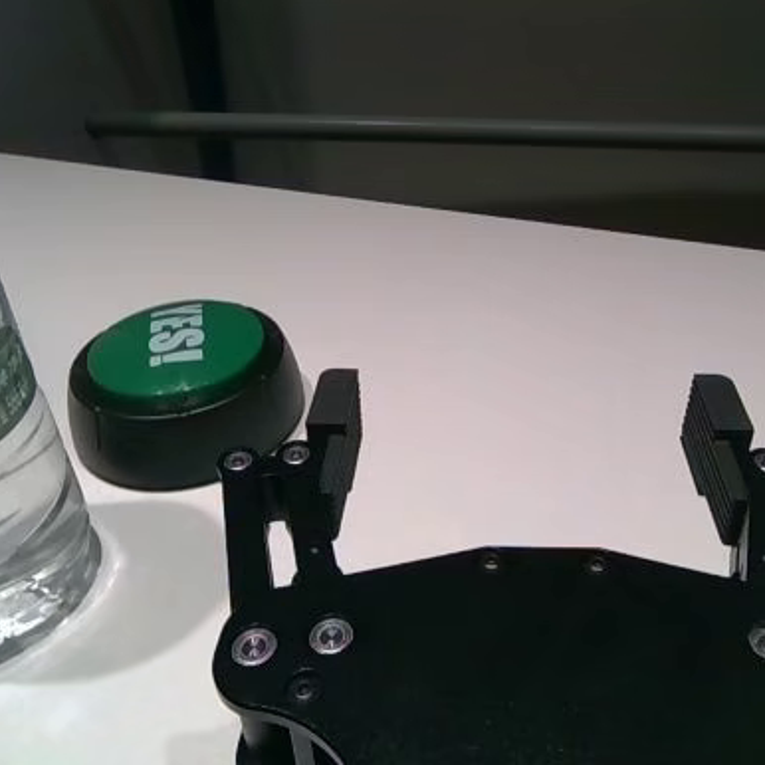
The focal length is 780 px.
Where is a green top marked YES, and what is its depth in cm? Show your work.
Location: (187, 381)
Edge pixels: (89, 353), (261, 347)
Span in pixels = √((261 − 89)² + (353 − 347)²) = 172 px
Actual span ≈ 6.6 cm
Depth = focal length × actual span / span in pixels = 780 × 6.6 / 172 = 29.9 cm
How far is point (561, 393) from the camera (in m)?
0.34
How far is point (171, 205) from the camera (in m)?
0.50
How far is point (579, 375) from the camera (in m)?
0.35
